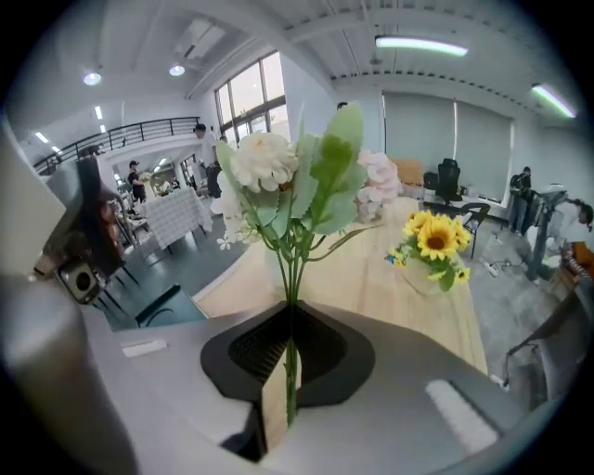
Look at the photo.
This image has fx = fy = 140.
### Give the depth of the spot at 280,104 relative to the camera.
11.1 ft

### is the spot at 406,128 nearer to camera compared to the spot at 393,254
nope

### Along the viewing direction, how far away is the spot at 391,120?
7.5 ft

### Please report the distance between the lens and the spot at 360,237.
1.6 ft

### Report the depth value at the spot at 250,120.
13.2 ft

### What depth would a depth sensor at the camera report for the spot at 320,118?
9.5 ft

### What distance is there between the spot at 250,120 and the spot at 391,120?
14.4 ft

